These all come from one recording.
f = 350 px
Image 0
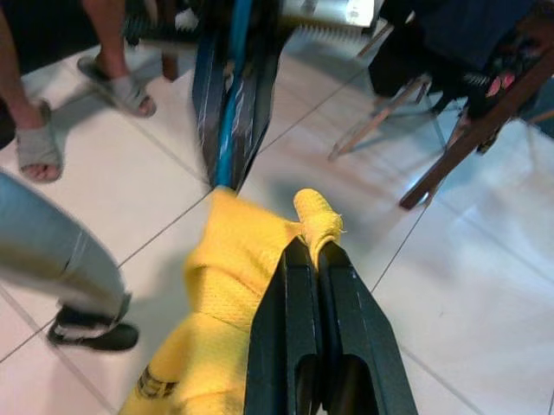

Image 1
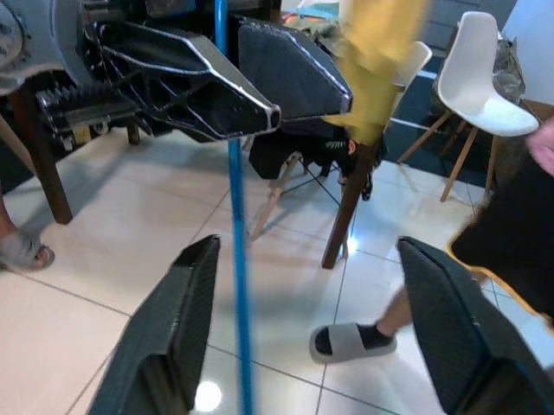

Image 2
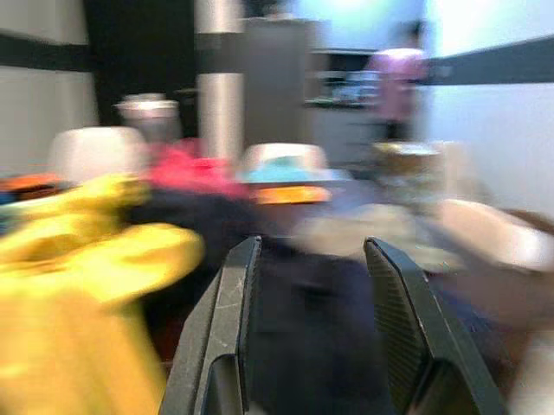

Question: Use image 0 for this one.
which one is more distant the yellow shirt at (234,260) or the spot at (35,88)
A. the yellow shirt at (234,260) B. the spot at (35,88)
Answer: B.

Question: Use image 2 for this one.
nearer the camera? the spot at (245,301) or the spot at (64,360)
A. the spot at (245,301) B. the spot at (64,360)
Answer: A.

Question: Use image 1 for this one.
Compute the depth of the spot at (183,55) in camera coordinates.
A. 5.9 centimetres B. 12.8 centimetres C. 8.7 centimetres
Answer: C.

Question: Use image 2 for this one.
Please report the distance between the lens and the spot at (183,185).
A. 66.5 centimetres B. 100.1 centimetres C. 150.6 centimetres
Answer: A.

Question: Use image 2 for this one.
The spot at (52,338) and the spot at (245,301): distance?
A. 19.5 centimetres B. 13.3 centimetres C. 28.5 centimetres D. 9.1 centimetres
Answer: C.

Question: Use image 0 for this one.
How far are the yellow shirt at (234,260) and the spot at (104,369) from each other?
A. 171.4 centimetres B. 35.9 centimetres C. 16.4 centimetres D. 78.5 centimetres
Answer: D.

